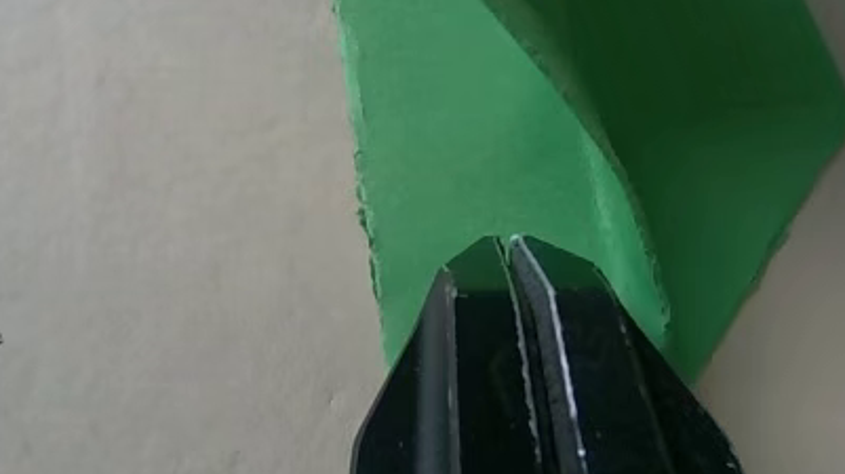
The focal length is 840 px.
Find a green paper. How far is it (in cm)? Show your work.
Location: (650, 87)
Opposite edges: (350, 106), (821, 42)
Span in the image = sqrt((821 - 350)^2 + (106 - 42)^2) = 475 px
Real span ≈ 7.1 cm
Depth = focal length * real span / span in the image = 840 * 7.1 / 475 = 12.6 cm
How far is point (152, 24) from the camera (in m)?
0.125
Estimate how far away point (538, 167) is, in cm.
10.9
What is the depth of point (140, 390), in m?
0.101
